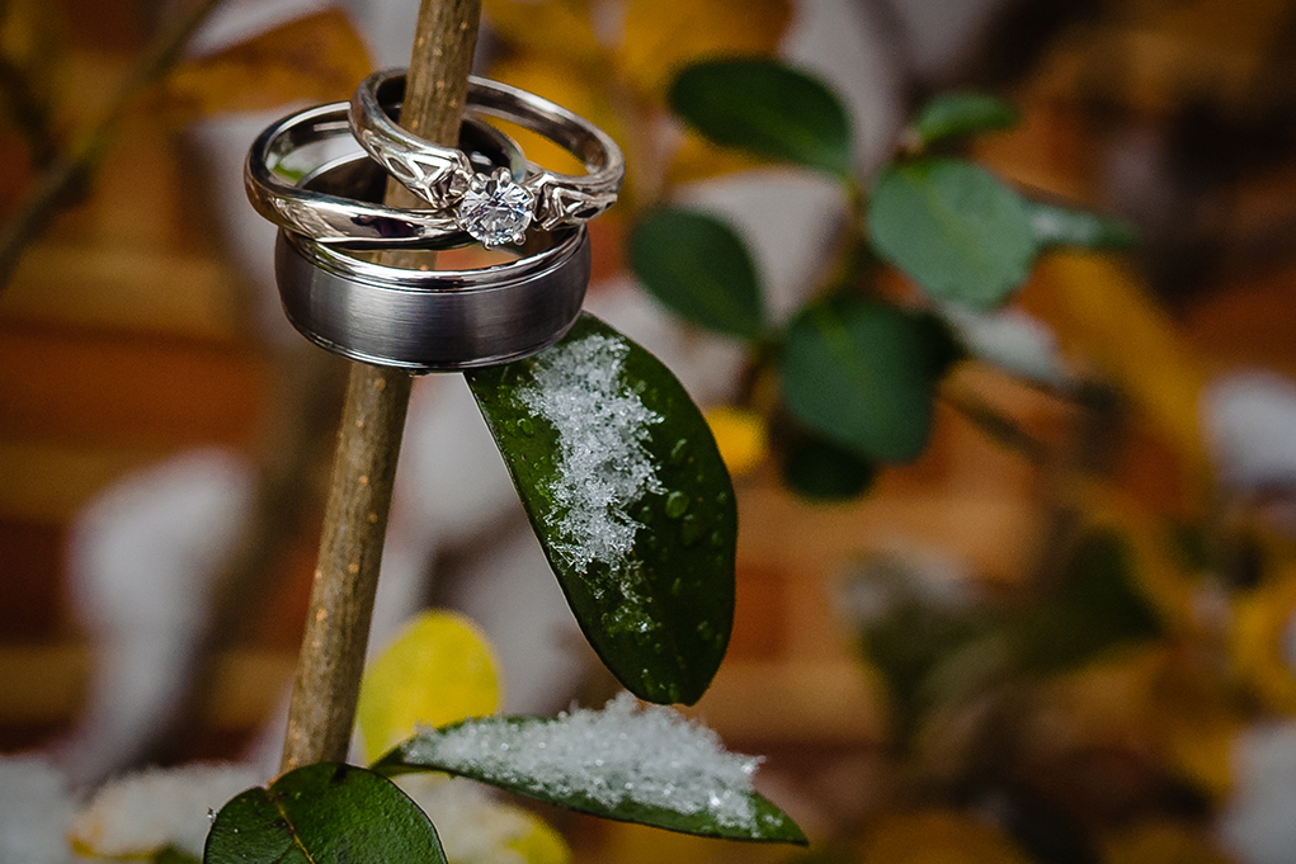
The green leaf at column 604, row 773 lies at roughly 3.6 in from the camera.
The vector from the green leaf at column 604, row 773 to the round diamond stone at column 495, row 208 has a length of 1.6 in.
